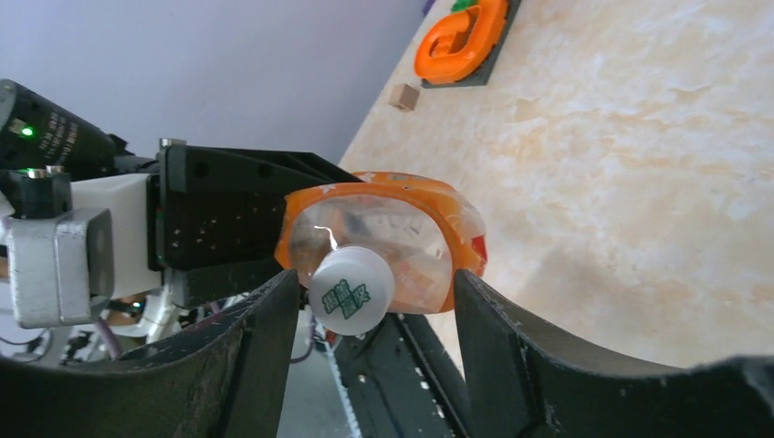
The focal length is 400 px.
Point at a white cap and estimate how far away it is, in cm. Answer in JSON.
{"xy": [353, 280], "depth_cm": 13.8}
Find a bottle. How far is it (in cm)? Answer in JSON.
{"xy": [380, 237], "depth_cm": 17.7}
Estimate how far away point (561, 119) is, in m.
0.382
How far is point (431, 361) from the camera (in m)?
0.417
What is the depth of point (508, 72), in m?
0.459
